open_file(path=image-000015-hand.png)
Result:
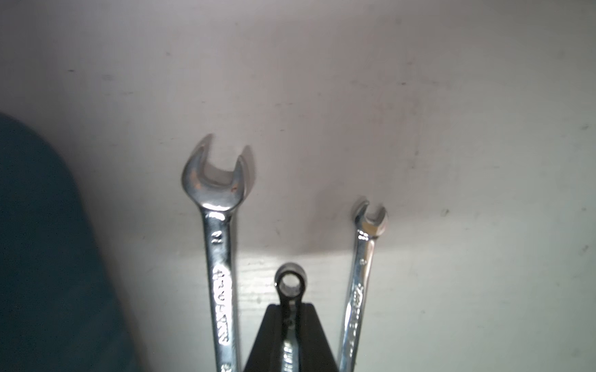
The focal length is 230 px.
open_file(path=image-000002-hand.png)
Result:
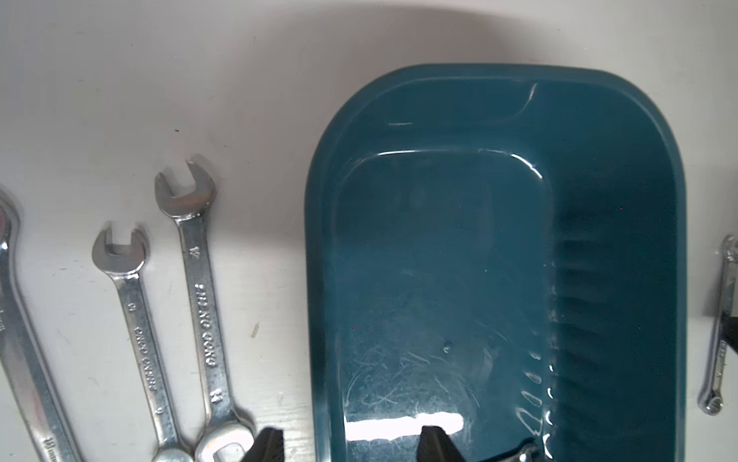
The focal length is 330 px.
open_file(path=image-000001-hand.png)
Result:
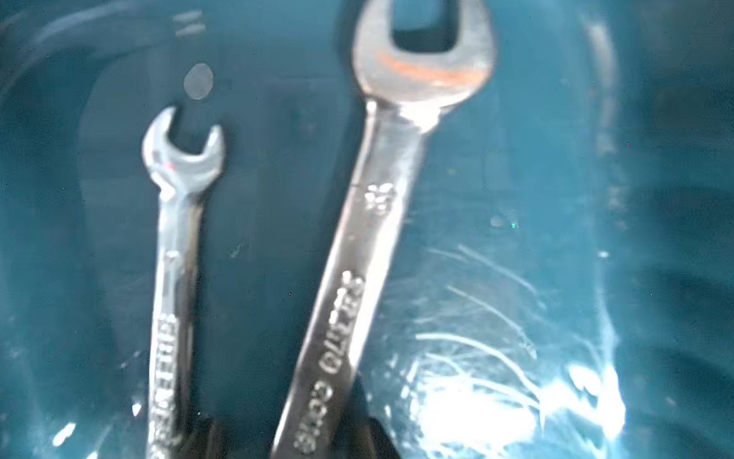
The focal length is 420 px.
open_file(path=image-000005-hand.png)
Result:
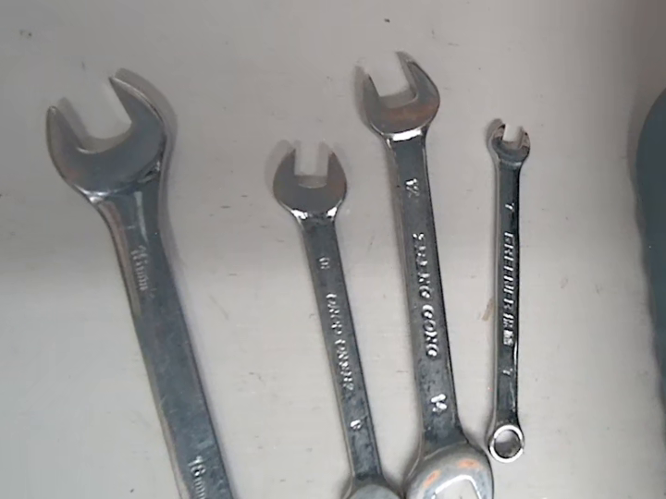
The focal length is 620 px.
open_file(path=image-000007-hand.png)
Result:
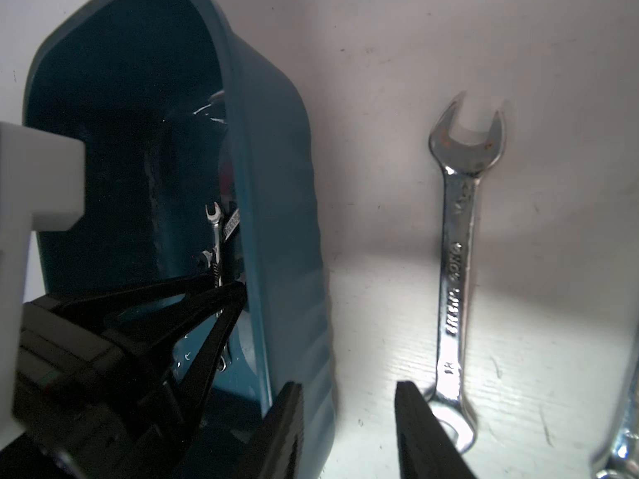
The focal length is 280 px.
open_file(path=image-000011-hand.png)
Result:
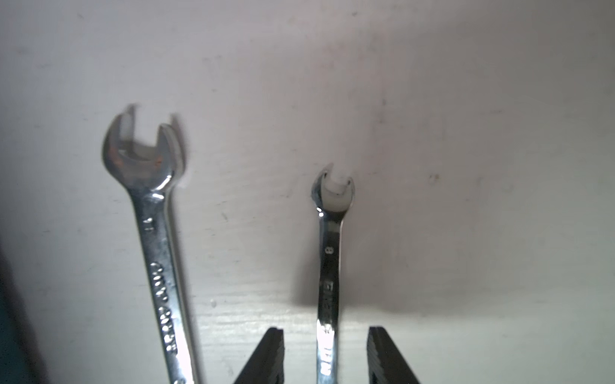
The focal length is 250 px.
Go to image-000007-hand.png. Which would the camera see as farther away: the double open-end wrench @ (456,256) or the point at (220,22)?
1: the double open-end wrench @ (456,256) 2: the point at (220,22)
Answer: 1
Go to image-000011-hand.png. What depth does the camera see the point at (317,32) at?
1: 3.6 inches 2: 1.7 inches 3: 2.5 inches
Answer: 1
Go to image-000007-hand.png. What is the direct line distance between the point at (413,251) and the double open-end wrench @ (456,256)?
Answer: 0.8 inches
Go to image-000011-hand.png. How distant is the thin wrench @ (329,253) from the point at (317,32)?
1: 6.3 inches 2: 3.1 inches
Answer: 2
